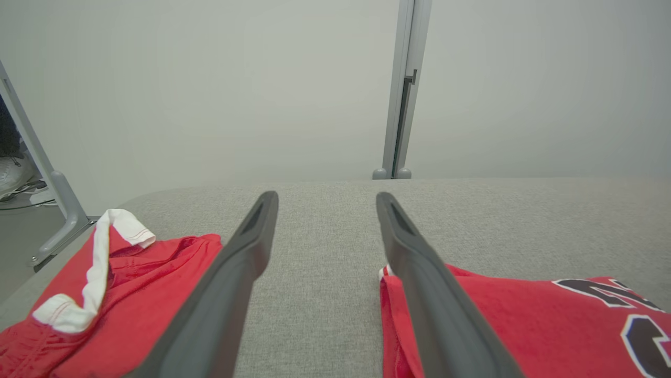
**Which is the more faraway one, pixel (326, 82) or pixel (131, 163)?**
pixel (131, 163)

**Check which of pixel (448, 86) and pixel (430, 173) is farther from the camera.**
pixel (430, 173)

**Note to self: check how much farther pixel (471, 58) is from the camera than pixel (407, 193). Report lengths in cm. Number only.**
20.6

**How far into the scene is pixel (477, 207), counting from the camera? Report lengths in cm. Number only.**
34.3

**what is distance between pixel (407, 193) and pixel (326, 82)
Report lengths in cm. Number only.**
37.1

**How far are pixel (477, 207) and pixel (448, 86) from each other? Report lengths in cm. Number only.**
40.1

